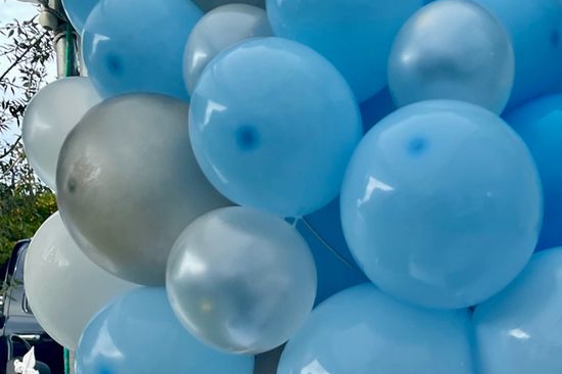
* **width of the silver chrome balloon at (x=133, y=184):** 0.6 feet
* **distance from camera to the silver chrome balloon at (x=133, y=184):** 4.3 feet
